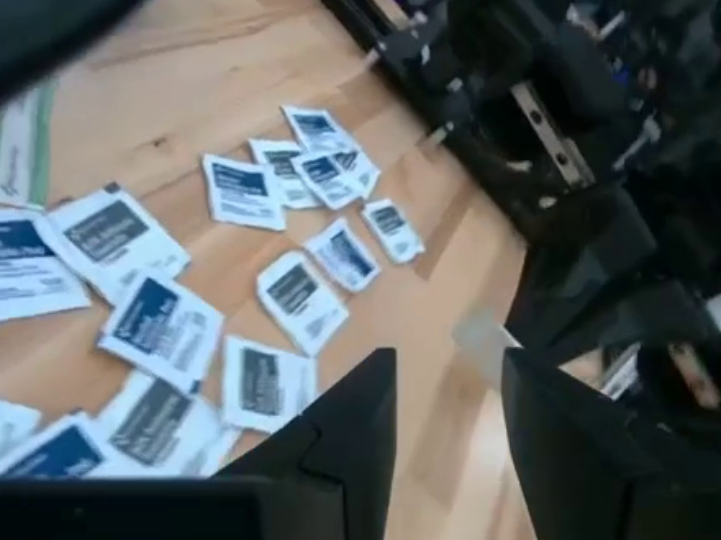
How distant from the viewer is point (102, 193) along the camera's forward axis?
27.8cm

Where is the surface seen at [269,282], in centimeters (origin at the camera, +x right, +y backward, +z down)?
(-5.3, -31.8, 0.7)

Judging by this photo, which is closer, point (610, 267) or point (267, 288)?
point (610, 267)

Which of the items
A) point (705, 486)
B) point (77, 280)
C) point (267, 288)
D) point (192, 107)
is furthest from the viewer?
point (192, 107)

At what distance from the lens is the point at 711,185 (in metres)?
0.18

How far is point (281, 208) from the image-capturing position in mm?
358

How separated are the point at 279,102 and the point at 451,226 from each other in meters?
0.19

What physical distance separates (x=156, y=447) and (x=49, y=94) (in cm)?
19.1

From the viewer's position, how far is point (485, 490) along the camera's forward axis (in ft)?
1.14

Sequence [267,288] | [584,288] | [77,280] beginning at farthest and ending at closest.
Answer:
[267,288] > [77,280] > [584,288]

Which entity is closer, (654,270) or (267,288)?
(654,270)

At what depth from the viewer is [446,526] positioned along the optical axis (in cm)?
30.8

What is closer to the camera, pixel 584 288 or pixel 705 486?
pixel 705 486

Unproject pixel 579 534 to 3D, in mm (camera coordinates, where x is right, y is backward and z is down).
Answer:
(30, -68, 36)

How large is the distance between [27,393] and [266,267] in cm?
14.2

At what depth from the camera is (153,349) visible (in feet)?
0.82

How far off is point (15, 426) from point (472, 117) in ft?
1.69

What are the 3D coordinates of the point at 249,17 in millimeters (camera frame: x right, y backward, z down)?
(-91, -456, -212)

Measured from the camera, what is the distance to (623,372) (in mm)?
539

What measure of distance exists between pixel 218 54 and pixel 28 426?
292 mm

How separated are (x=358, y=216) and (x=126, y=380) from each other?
21.8 cm

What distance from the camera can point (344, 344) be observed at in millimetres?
332

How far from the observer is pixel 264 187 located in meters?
0.36
